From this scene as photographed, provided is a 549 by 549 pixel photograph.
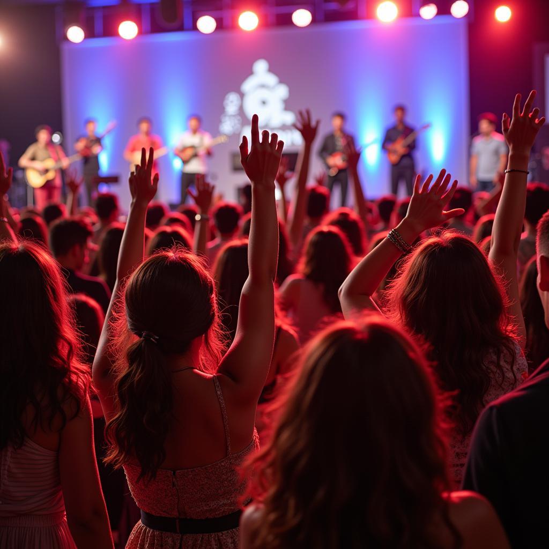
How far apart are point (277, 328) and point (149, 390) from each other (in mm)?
1066

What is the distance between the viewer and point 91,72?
559 inches

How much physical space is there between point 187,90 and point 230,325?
11984 millimetres

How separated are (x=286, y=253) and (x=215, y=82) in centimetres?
1080

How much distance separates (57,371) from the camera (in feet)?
5.10

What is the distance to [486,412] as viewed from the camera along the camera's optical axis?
1132 mm

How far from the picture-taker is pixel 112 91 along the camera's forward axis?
14.2m

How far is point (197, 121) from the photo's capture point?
12016 millimetres

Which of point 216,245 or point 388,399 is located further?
point 216,245

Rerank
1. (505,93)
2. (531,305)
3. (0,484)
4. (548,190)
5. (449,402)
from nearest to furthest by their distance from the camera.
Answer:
(449,402), (0,484), (531,305), (548,190), (505,93)

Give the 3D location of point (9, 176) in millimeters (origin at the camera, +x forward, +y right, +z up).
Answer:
(2814, -1056, 390)

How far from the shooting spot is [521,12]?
12.2 meters

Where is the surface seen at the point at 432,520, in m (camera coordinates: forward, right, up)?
(0.99, 0.22, -0.35)

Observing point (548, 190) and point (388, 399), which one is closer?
point (388, 399)

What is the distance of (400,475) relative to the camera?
0.99 metres

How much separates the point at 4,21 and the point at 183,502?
14644 millimetres

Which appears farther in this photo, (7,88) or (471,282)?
(7,88)

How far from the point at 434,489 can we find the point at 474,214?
17.2 feet

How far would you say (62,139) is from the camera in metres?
14.4

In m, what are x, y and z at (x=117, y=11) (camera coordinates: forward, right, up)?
(13.16, -2.92, 4.90)

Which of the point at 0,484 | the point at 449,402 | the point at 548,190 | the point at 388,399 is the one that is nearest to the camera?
the point at 388,399

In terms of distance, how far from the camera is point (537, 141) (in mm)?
10867

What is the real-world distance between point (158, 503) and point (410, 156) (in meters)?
10.6
